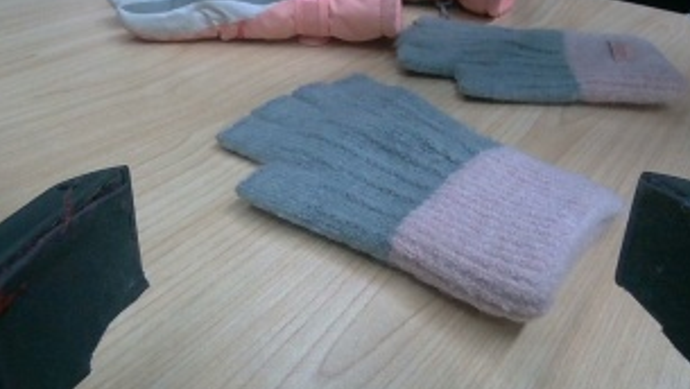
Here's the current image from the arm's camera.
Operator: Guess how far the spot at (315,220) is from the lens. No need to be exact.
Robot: 18 centimetres
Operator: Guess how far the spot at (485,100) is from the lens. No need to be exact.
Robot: 27 centimetres
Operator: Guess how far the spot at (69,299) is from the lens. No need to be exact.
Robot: 7 centimetres
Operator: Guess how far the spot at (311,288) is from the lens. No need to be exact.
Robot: 17 centimetres
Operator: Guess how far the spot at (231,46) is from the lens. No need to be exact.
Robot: 32 centimetres
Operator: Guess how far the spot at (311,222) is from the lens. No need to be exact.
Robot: 18 centimetres
